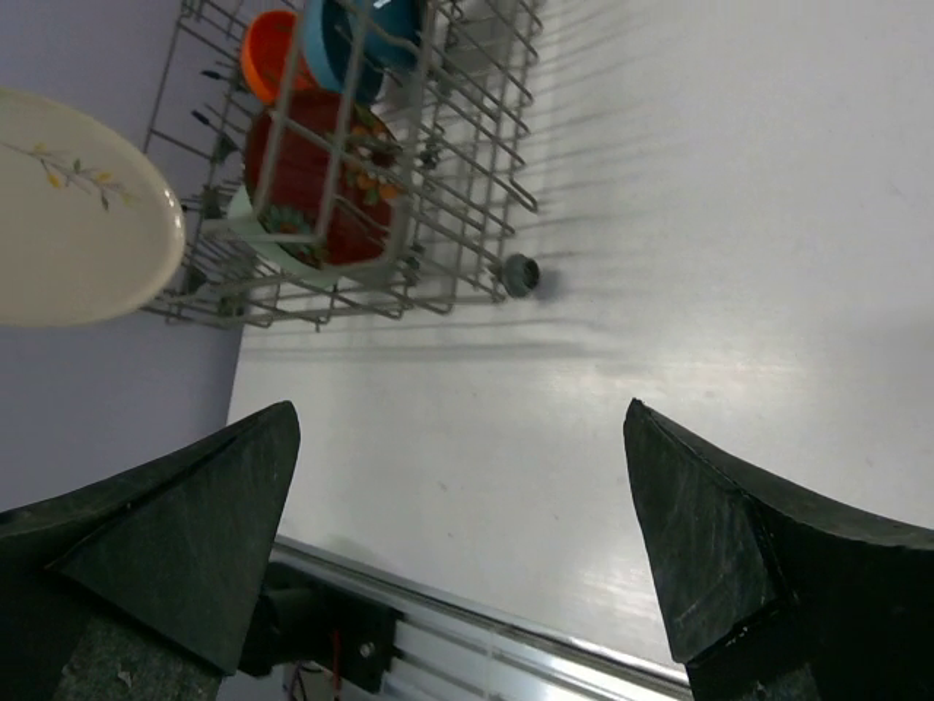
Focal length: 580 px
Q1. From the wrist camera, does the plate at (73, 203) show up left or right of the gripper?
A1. left

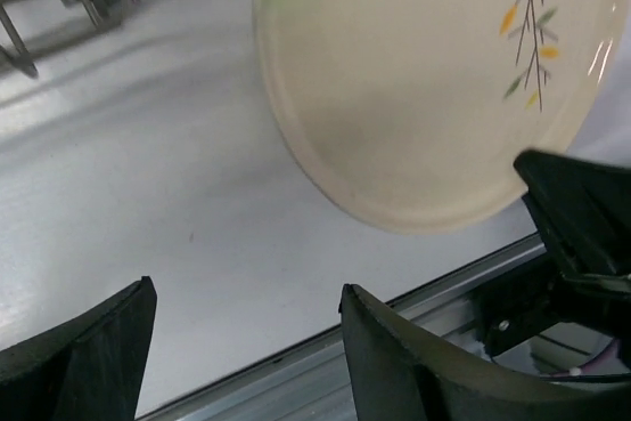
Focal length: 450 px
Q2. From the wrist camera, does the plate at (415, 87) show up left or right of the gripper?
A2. right

